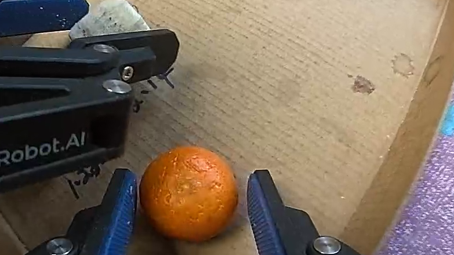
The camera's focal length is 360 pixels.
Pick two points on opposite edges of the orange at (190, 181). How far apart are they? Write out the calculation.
Physical size ≈ 3.2 cm
Edges: (180, 239), (196, 147)
Apparent size = √((196 - 180)² + (239 - 147)²) = 93 px
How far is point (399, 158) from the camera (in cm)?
12.0
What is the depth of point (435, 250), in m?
0.108
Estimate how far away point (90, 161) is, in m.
0.083
